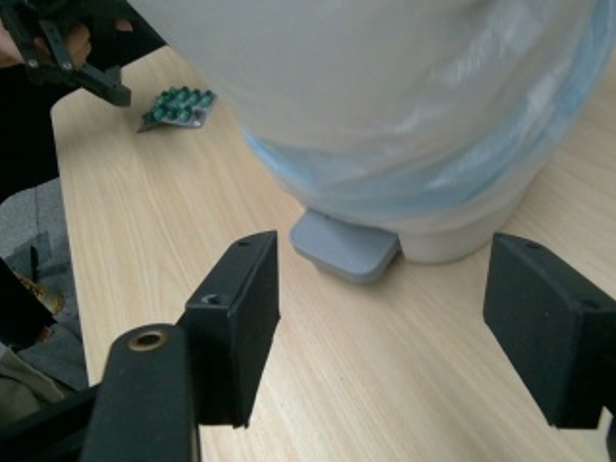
est. distance the blister pack near column 176, row 104 to the pedal near column 347, row 247 - 28 centimeters
depth of the blister pack - 43 centimeters
estimated width of the blister pack - 6 centimeters
